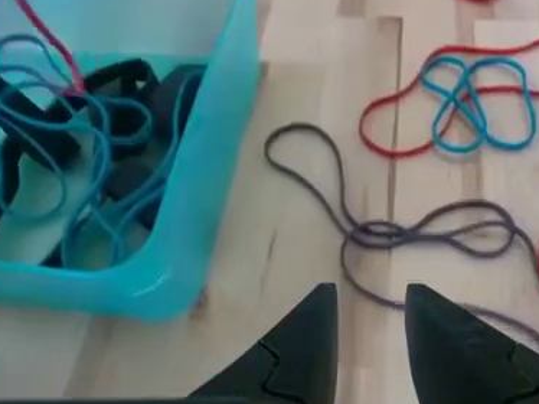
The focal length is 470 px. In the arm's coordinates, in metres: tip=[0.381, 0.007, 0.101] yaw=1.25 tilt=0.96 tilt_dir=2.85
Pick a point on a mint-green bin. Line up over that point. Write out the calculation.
Mint-green bin: pixel (160, 9)
Spot straight below the gripper: (365, 403)
Gap right in the image ≈ -0.110 m
Gap up in the image ≈ 0.207 m
Image right, in the arm's axes = (cos(yaw), sin(yaw)) = (cos(1.25), sin(1.25)) = (0.315, 0.949)
Image up, in the arm's axes = (-sin(yaw), cos(yaw)) = (-0.949, 0.315)
Move = gap right × image right + gap up × image up = -0.110 × (0.315, 0.949) + 0.207 × (-0.949, 0.315) = (-0.231, -0.039) m
Target = tip + move = (0.381, 0.007) + (-0.231, -0.039) = (0.150, -0.032) m
Length of the move = √((-0.231)² + (-0.039)²) = 0.234 m
Lined up before the move (within 0.02 m)? 0.234 ≥ 0.02, so no
